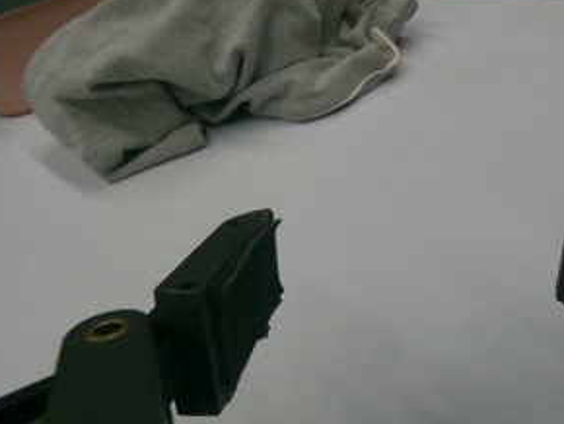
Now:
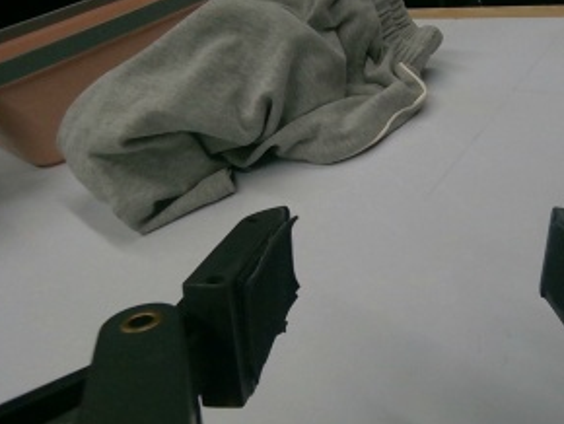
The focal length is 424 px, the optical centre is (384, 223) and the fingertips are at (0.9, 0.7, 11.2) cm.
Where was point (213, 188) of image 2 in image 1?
[183, 140]
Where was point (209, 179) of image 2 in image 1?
[179, 132]
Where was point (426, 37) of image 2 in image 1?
[402, 4]
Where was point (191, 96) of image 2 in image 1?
[162, 44]
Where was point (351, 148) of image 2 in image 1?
[322, 107]
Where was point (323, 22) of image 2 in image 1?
out of view
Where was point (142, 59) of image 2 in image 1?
[113, 4]
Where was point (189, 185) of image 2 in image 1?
[159, 136]
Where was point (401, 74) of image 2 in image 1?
[375, 38]
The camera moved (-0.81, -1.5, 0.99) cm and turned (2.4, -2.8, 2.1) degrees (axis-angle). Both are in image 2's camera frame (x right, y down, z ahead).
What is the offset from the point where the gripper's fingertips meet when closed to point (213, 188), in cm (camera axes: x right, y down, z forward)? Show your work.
In image 1: (183, 140)
Lens distortion: small
With the camera's turn undone = (183, 140) rotated by (-2.4, 2.8, -2.1) degrees = (207, 167)
Shift in y = 167 - 188 = -21 px
Pixels from centre = 167 - 223 = -56 px
Depth = (focal length · move down - pixels from centre · move ahead) / shift = (424 · (-1.5) - (-56) · 0.99) / (-21) = (-636 - (-55.44)) / (-21) = -580.56 / (-21) = 27.6 cm
Right of the camera = (x - centre x) · depth / focal length = (213 - 384) · 27.6 / 424 = -11.1 cm
Down from the camera = (y - centre y) · depth / focal length = (188 - 223) · 27.6 / 424 = -2.3 cm
Offset = (right, down, depth) - fingertips = (-11.1, -2.3, 27.6) - (0.9, 0.7, 11.2) = (-12.0, -3.0, 16.4) cm
Between the fingers? no
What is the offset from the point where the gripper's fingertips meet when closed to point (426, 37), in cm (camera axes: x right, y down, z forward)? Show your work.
In image 1: (402, 4)
Lens distortion: small, but there's too little parallax to triangulate reliably
Depth ≈ 32.2 cm
Right of the camera = (x - centre x) · depth / focal length = (426 - 384) · 32.2 / 424 = 3.2 cm
Down from the camera = (y - centre y) · depth / focal length = (37 - 223) · 32.2 / 424 = -14.1 cm
Offset = (right, down, depth) - fingertips = (3.2, -14.1, 32.2) - (0.9, 0.7, 11.2) = (2.3, -14.8, 21.0) cm
Between the fingers? no
